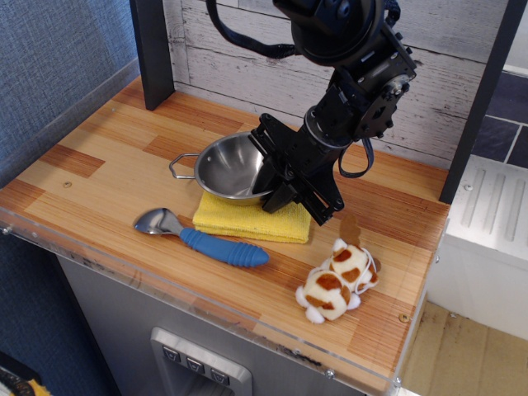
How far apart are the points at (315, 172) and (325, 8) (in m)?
0.190
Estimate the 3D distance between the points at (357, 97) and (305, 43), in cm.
10.0
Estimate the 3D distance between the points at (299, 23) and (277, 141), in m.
0.161
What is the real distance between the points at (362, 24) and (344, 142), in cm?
13.3
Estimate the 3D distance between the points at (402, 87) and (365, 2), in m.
0.090
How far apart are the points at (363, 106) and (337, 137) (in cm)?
3.1
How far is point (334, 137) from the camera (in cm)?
36.3
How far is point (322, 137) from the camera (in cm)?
36.4
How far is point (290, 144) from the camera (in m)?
0.396
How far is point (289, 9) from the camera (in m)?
0.234
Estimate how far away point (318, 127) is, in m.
0.368
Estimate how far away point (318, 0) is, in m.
0.224
